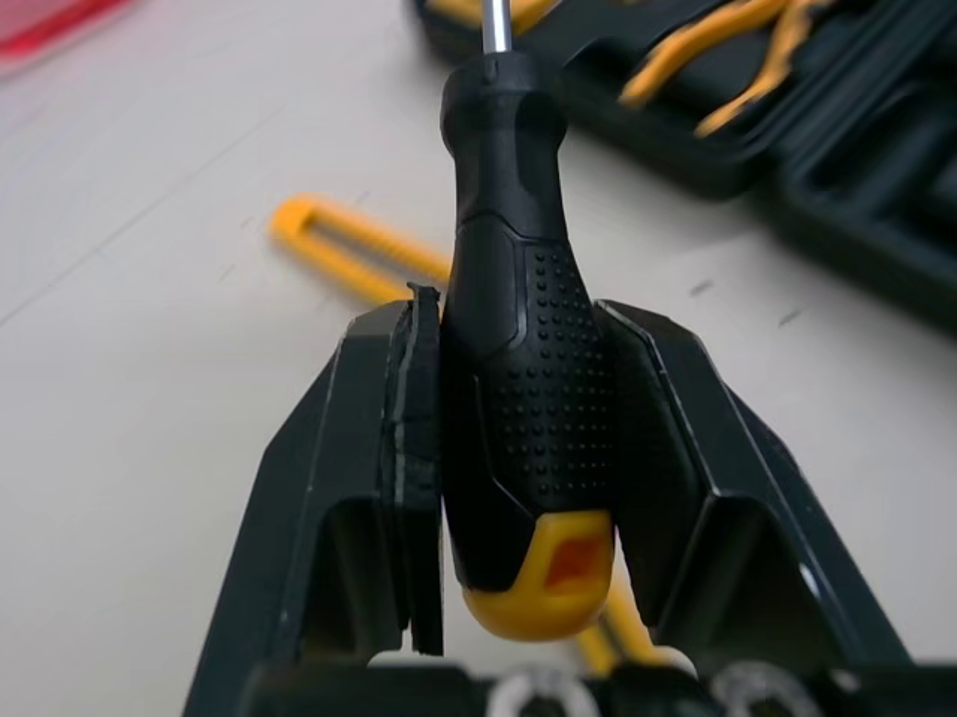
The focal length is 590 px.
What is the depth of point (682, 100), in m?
0.246
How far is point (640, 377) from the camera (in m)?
0.071
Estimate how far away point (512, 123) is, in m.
0.096
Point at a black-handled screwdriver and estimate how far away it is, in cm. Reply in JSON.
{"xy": [516, 372], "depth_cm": 7.5}
